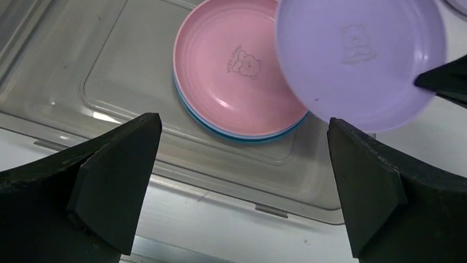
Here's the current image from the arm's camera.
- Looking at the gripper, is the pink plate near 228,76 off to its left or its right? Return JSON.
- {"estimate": "left"}
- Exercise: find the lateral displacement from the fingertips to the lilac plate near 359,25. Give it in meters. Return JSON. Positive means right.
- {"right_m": 0.120}
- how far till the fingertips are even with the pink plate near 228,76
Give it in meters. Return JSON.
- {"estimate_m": 0.183}
